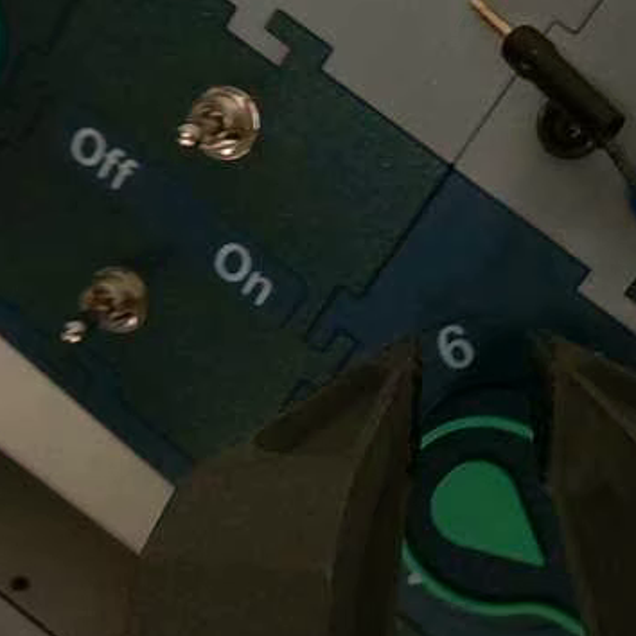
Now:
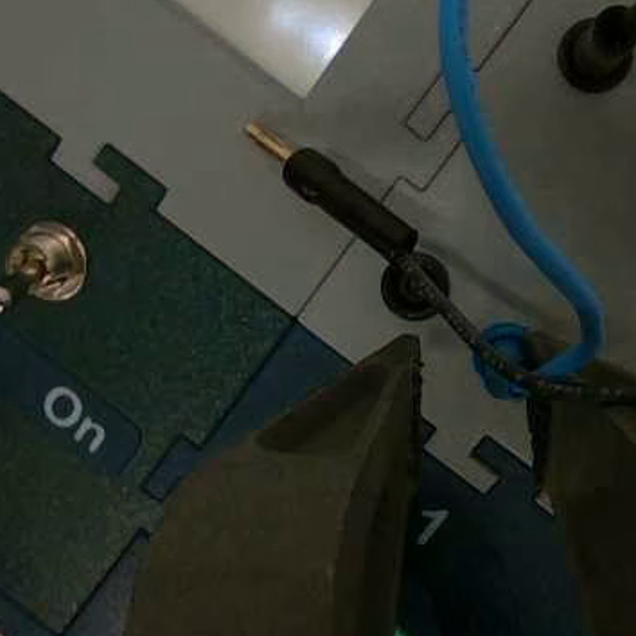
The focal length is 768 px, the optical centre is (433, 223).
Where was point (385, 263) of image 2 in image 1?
[545, 108]
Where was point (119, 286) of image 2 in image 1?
[287, 143]
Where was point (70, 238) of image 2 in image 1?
[244, 98]
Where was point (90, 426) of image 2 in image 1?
[258, 280]
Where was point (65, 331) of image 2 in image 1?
[237, 189]
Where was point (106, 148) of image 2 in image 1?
[277, 13]
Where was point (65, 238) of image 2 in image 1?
[239, 98]
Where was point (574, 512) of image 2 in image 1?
on the gripper
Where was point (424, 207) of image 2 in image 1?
[580, 49]
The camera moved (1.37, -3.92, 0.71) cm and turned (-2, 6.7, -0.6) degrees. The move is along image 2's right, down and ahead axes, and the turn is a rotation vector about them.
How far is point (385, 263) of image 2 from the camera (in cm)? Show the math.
Same point in image 1: (545, 108)
Lens distortion: small
Corrected for the turn = (545, 108) rotated by (2, -6.7, 0.6) degrees = (456, 82)
Shift in y = 82 - 263 = -181 px
Pixels from centre = 82 - 223 = -141 px
Depth = (focal length · move down - pixels from centre · move ahead) / shift = (768 · (-3.92) - (-141) · 0.71) / (-181) = (-3010.56 - (-100.11)) / (-181) = -2910.45 / (-181) = 16.1 cm
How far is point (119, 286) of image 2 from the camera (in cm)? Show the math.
Same point in image 1: (287, 143)
Lens distortion: small
Corrected for the turn = (287, 143) rotated by (2, -6.7, 0.6) degrees = (192, 111)
Shift in y = 111 - 286 = -175 px
Pixels from centre = 111 - 223 = -112 px
Depth = (focal length · move down - pixels from centre · move ahead) / shift = (768 · (-3.92) - (-112) · 0.71) / (-175) = (-3010.56 - (-79.52)) / (-175) = -2931.04 / (-175) = 16.7 cm
